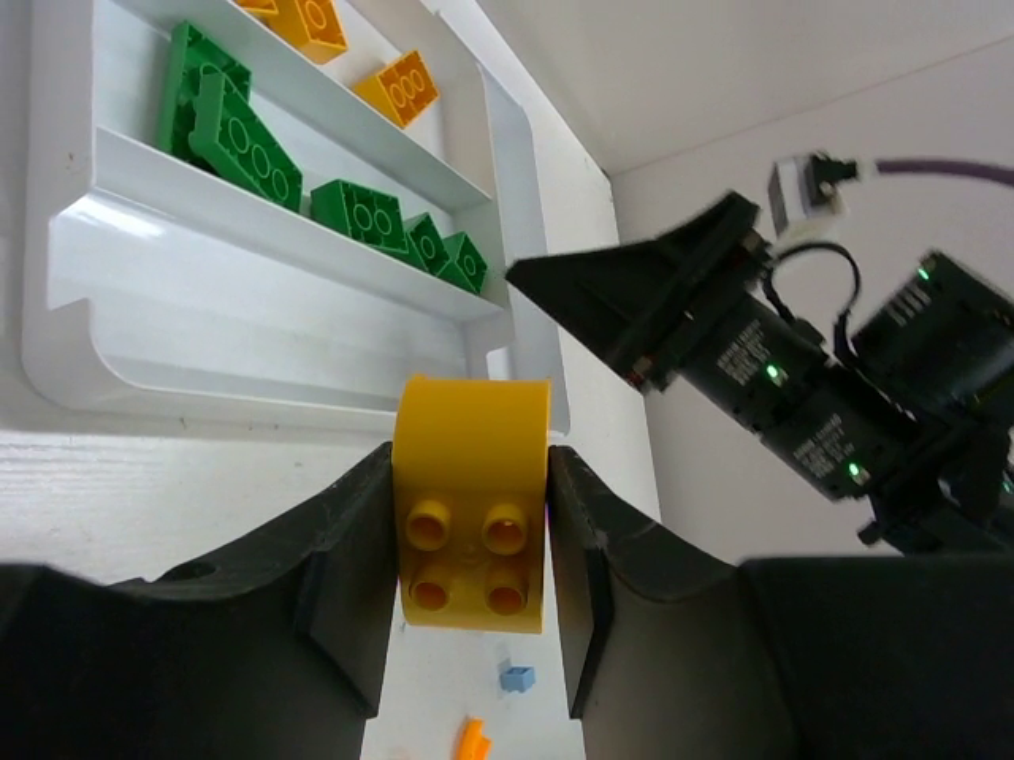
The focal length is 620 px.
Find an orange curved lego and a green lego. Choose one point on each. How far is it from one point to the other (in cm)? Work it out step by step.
Orange curved lego: pixel (469, 436), depth ~ 12.7 cm
Green lego: pixel (230, 138), depth ~ 23.1 cm
Gap in the image plane ~ 14.2 cm
Depth gap = 23.1 - 12.7 = 10.4 cm
Total distance = sqrt(gap in the image plane**2 + depth gap**2) = sqrt(14.2**2 + 10.4**2) = 17.6 cm
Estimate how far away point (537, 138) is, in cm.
64.5
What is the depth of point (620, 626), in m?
0.059
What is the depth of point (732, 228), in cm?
28.4
